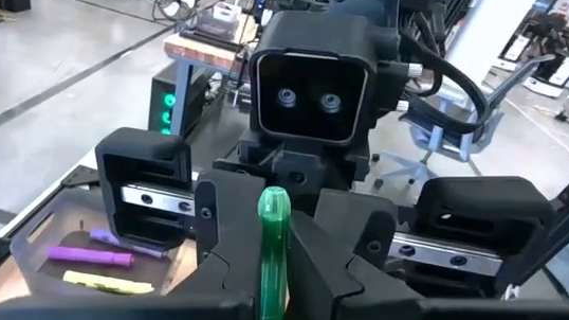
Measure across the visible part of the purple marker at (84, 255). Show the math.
Actual size ≈ 12.2 cm
Edges: (47, 252), (133, 260)
Size in the image = sqrt((133 - 47)^2 + (260 - 252)^2) = 86 px
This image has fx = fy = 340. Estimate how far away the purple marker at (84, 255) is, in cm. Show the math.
Distance from the camera = focal length * actual size / size in the image = 340 * 12.2 / 86 = 48.2 cm
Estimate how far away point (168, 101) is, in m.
1.707
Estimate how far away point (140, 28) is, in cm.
370.1
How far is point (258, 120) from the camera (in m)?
0.154
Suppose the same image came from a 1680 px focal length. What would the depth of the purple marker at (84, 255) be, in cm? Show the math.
Distance from the camera = focal length * actual size / size in the image = 1680 * 12.2 / 86 = 238.3 cm
